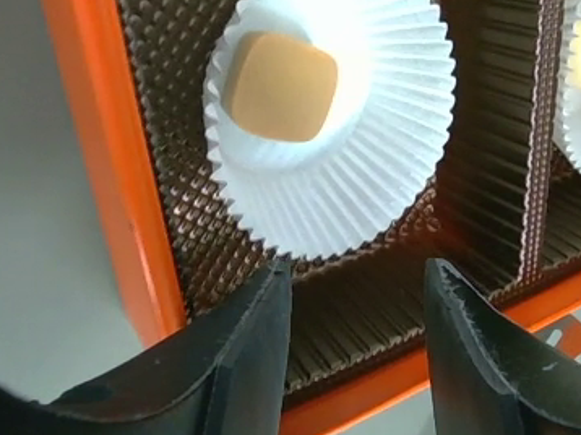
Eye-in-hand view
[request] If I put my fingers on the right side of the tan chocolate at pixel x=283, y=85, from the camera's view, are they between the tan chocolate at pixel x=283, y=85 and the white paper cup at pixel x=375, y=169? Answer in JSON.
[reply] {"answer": "yes"}
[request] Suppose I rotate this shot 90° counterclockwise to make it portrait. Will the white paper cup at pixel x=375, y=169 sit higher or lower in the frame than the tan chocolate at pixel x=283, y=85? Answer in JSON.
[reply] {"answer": "higher"}
